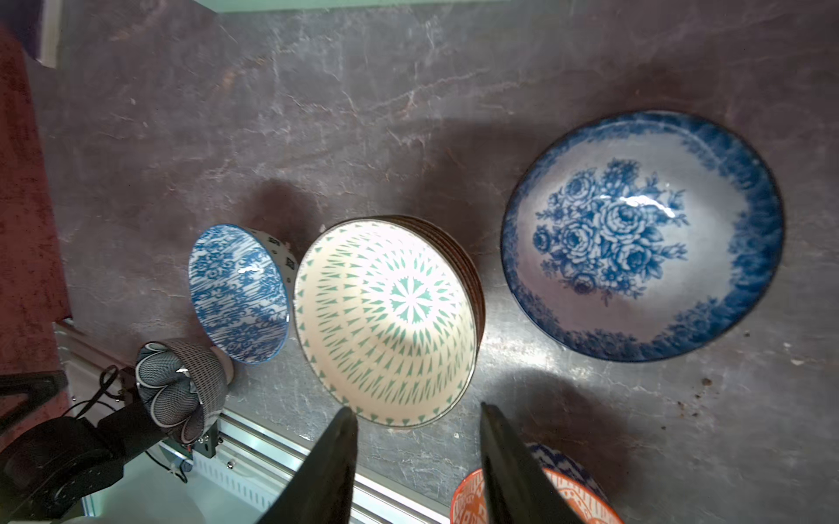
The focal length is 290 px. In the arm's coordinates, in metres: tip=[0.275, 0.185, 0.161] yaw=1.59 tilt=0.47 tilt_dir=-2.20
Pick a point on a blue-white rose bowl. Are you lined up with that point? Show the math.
Blue-white rose bowl: at (243, 266)
Going straight down, the gripper lands at: (463, 336)
Offset right in the image ≈ -0.241 m
Offset up in the image ≈ 0.002 m
Image right, in the arm's axes = (cos(yaw), sin(yaw)) = (cos(1.59), sin(1.59)) = (-0.019, 1.000)
Image up, in the arm's axes = (-sin(yaw), cos(yaw)) = (-1.000, -0.019)
Move = offset right × image right + offset up × image up = -0.241 × (-0.019, 1.000) + 0.002 × (-1.000, -0.019) = (0.003, -0.241) m
New position = tip + move = (0.275, 0.185) + (0.003, -0.241) = (0.278, -0.056) m
Length of the move = √(0.003² + (-0.241)²) = 0.241 m
Lined up (within 0.02 m)? 0.241 ≥ 0.02, so no
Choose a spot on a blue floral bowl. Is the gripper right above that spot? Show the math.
Blue floral bowl: at (642, 235)
Going straight down, the gripper lands at: (463, 336)
Offset right in the image ≈ 0.094 m
Offset up in the image ≈ 0.047 m
Image right, in the arm's axes = (cos(yaw), sin(yaw)) = (cos(1.59), sin(1.59)) = (-0.019, 1.000)
Image up, in the arm's axes = (-sin(yaw), cos(yaw)) = (-1.000, -0.019)
Move = offset right × image right + offset up × image up = 0.094 × (-0.019, 1.000) + 0.047 × (-1.000, -0.019) = (-0.049, 0.093) m
New position = tip + move = (0.275, 0.185) + (-0.049, 0.093) = (0.226, 0.278) m
Length of the move = √((-0.049)² + 0.093²) = 0.105 m
Lined up (within 0.02 m)? 0.105 ≥ 0.02, so no
